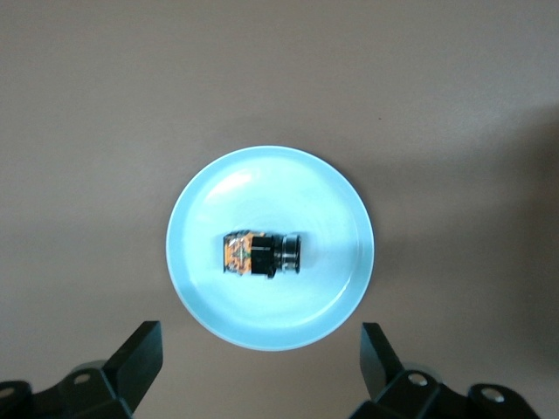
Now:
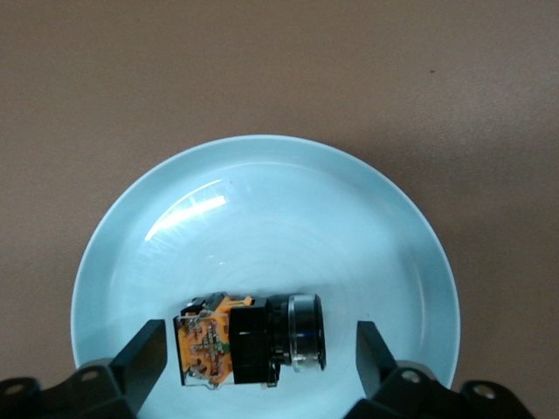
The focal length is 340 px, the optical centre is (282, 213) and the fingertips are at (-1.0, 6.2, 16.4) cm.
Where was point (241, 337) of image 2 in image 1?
[257, 250]
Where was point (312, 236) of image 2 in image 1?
[301, 203]
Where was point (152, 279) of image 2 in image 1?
[210, 218]
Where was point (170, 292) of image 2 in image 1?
[219, 226]
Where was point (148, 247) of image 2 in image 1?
[209, 200]
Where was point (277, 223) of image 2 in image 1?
[282, 194]
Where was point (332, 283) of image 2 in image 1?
[309, 231]
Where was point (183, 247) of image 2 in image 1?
[229, 202]
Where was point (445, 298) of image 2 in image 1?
[369, 246]
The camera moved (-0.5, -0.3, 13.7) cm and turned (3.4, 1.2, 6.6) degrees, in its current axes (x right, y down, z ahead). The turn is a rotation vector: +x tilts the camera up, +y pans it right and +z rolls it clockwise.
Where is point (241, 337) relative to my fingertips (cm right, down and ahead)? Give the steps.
Match in image 1: (257, 250)
Lens distortion: small
Corrected for the turn = (257, 250) rotated by (-3.4, -1.2, -6.6) degrees = (255, 274)
Disparity in y = 274 - 337 = -63 px
Pixels from centre = 274 - 213 = 61 px
Depth = (focal length · move down - pixels from centre · move ahead) / disparity = (340 · (-0.3) - 61 · 13.7) / (-63) = (-102 - 835.7) / (-63) = -937.7 / (-63) = 14.9 cm
Right of the camera = (x - centre x) · depth / focal length = (241 - 282) · 14.9 / 340 = -1.8 cm
Down from the camera = (y - centre y) · depth / focal length = (337 - 213) · 14.9 / 340 = 5.4 cm
From the fingertips = (right, down, depth) - fingertips = (-1.8, 5.4, 14.9) - (-1.0, 6.2, 16.4) = (-0.8, -0.8, -1.5) cm
Would closing now pinch that exact spot? yes
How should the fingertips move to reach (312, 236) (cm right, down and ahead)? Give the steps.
Match in image 1: (301, 203)
Lens distortion: small, but the shift is too small to rely on once the turn is undone
Estimated depth ≈ 16.9 cm
Right of the camera = (x - centre x) · depth / focal length = (312 - 282) · 16.9 / 340 = 1.5 cm
Down from the camera = (y - centre y) · depth / focal length = (236 - 213) · 16.9 / 340 = 1.1 cm
From the fingertips = (right, down, depth) - fingertips = (1.5, 1.1, 16.9) - (-1.0, 6.2, 16.4) = (2.5, -5.1, 0.5) cm
Would closing now pinch that exact spot? no
